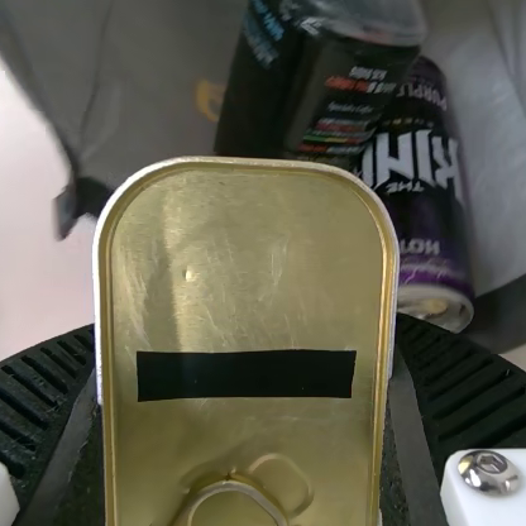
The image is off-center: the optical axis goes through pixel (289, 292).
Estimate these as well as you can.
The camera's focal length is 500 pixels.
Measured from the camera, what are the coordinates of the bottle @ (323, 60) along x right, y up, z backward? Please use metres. [0.012, 0.086, -0.182]
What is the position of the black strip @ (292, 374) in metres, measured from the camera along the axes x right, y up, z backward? [0.001, -0.016, -0.095]
